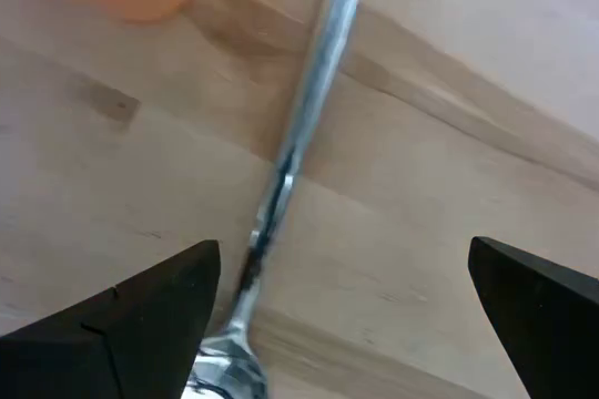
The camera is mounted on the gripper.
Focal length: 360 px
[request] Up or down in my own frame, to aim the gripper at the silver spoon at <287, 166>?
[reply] The gripper should go up.
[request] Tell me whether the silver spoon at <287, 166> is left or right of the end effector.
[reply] Confirmed: left.
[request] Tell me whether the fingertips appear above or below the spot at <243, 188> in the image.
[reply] In the image, the fingertips are below the spot at <243, 188>.
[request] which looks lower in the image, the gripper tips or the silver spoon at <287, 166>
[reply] In the image, the gripper tips appear lower than the silver spoon at <287, 166>.
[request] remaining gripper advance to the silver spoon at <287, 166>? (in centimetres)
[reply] I'd say 1.9 centimetres.
